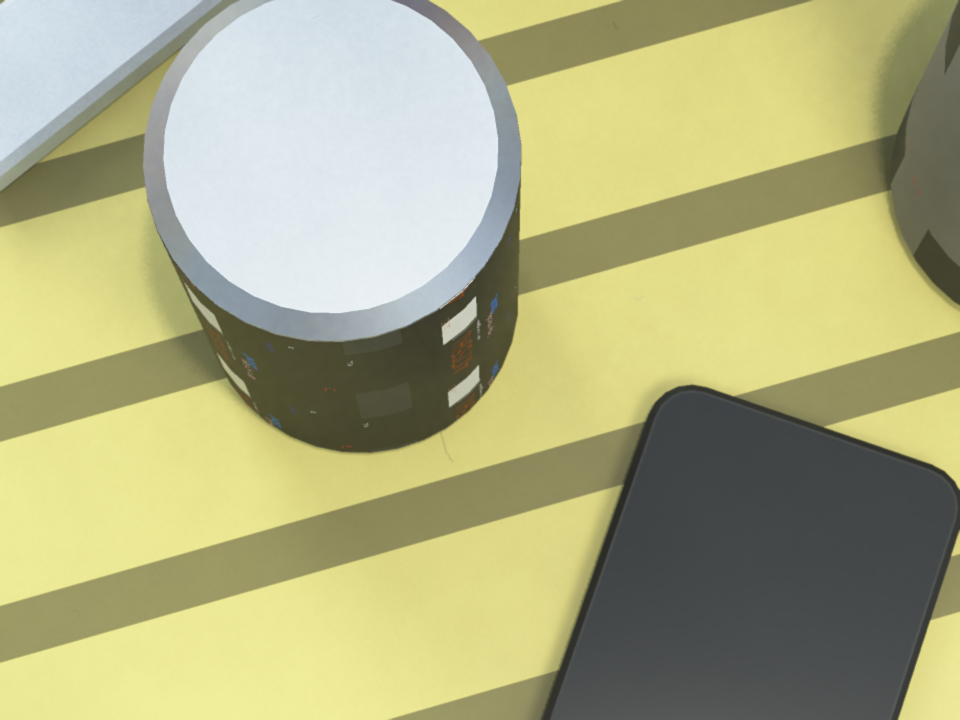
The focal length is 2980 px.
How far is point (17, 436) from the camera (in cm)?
63.0
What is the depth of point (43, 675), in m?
0.619
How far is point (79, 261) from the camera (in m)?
0.637
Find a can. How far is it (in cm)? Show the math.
Location: (342, 213)
Edge pixels: (156, 226), (519, 226)
Apparent span = 519 - 156 = 363 px
Actual span ~ 6.4 cm
Distance = focal length * actual span / apparent span = 2980 * 6.4 / 363 = 52.5 cm
